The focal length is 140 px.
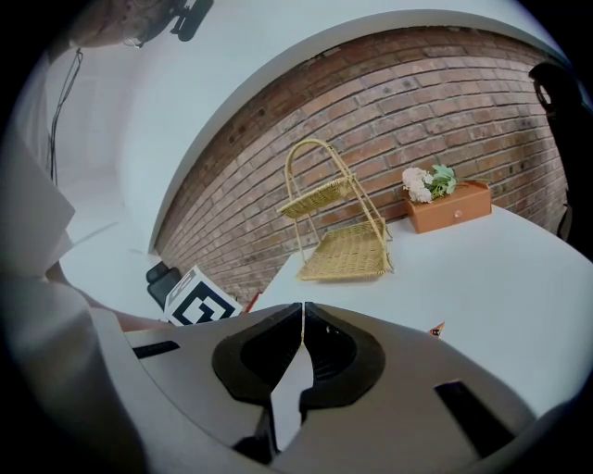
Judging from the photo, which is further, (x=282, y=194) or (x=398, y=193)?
(x=282, y=194)

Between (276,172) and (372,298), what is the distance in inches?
21.73

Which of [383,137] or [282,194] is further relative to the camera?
[282,194]

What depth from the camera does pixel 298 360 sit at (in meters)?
0.190

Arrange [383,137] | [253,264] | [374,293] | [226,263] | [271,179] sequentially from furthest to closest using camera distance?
1. [226,263]
2. [253,264]
3. [271,179]
4. [383,137]
5. [374,293]

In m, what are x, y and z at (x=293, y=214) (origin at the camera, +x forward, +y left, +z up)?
(0.313, 0.019, 0.048)

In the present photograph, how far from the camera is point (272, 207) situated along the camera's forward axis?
2.050 ft

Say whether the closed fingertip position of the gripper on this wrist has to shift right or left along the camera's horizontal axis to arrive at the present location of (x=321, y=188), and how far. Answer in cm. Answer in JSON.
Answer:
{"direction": "right", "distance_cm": 4.2}

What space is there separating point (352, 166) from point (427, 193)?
0.857 feet

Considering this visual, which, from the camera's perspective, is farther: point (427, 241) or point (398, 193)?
point (398, 193)

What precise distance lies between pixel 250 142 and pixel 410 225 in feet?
2.322

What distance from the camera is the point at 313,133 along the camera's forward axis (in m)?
0.444

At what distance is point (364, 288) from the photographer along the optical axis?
281 mm

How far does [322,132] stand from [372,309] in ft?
1.805

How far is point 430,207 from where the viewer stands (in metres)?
0.293

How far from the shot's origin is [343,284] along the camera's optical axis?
0.325 metres

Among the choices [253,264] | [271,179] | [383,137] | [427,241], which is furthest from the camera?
[253,264]

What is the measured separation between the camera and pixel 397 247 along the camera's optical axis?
0.342 m

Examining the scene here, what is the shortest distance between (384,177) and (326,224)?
286 millimetres

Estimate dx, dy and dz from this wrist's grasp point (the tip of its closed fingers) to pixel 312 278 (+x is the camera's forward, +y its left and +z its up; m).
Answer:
(0.210, -0.032, -0.046)

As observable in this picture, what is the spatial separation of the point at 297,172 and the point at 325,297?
0.454m

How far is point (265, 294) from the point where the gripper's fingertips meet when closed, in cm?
38.5

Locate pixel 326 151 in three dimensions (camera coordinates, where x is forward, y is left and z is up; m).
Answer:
(0.458, -0.090, 0.306)

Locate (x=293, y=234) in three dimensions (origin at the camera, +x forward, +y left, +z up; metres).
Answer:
(0.647, 0.039, 0.004)

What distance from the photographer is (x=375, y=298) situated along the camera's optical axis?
0.242m

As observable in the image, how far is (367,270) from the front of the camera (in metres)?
0.289

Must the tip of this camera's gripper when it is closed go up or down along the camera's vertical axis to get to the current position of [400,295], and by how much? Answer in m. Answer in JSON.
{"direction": "down", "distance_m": 0.058}
